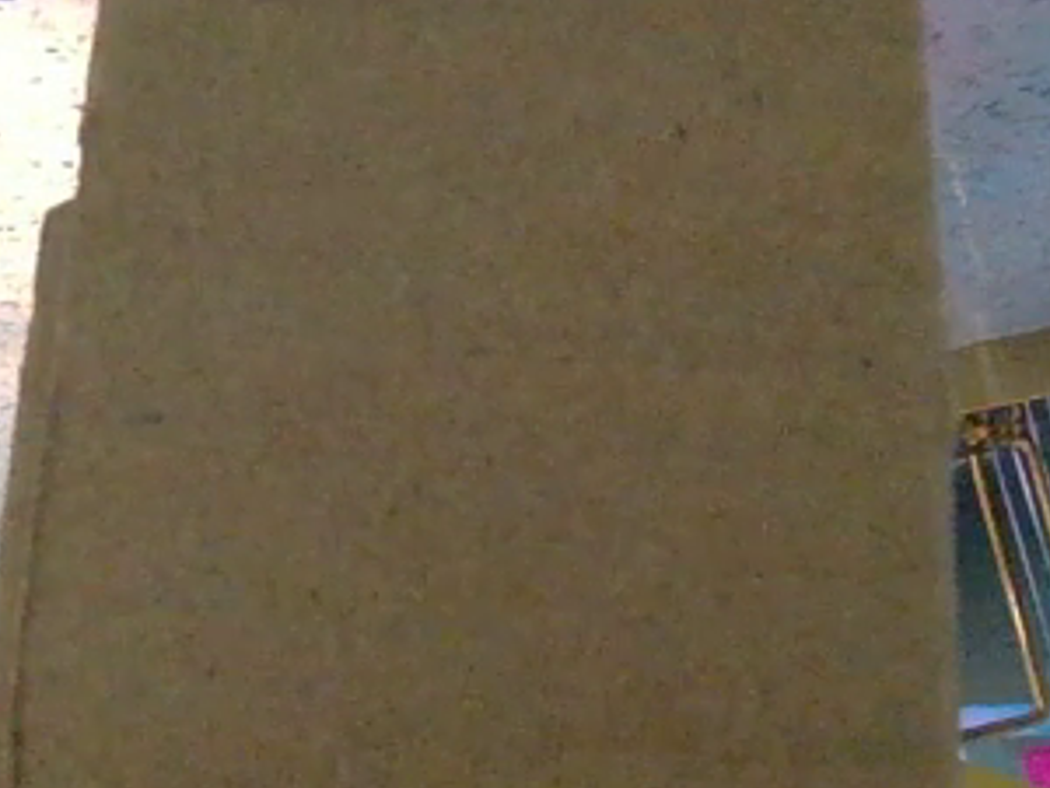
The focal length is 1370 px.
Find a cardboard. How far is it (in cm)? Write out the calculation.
Pixel: (470, 712)
Endpoints: (43, 283), (936, 283)
Size in pixels = 936 - 43 = 893 px
Physical size ≈ 4.2 cm
Distance from the camera = focal length × physical size / size in pixels = 1370 × 4.2 / 893 = 6.4 cm
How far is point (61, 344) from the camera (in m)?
0.064
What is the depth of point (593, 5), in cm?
6.7
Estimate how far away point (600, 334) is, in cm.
6.4
